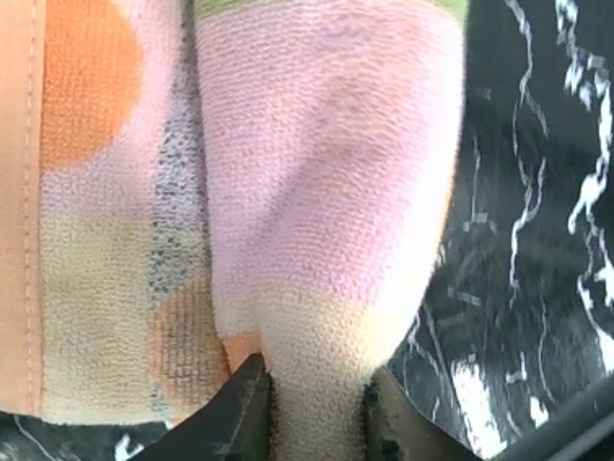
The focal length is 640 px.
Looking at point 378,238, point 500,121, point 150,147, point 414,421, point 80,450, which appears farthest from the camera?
point 500,121

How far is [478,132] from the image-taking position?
0.200 meters

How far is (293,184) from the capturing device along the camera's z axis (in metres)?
0.130

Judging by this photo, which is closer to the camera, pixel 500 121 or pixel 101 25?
pixel 101 25

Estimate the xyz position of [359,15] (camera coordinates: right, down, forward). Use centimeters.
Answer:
(1.0, -4.1, 12.5)

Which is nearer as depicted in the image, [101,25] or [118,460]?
[101,25]

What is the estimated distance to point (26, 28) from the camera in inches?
5.16

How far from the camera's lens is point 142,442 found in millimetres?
174

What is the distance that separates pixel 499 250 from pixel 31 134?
0.147 metres

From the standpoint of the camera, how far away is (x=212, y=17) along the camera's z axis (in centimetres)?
13.5

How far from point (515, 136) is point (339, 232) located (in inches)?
4.28

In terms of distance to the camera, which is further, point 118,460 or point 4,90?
point 118,460

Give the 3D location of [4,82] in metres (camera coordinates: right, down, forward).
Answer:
(-0.060, -0.029, 0.130)

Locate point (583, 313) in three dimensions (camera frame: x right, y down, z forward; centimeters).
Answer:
(10.5, 3.2, 23.6)

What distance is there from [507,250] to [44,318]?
5.78 inches

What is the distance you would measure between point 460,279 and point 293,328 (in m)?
0.101

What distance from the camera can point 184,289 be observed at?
146 mm

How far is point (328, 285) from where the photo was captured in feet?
0.396

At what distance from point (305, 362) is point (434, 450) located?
4.0 cm

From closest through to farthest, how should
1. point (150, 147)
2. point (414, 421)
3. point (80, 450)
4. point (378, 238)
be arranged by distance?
point (414, 421) → point (378, 238) → point (150, 147) → point (80, 450)

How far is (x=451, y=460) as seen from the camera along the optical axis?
8.3cm

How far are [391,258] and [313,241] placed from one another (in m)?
0.015

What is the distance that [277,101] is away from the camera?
130 mm
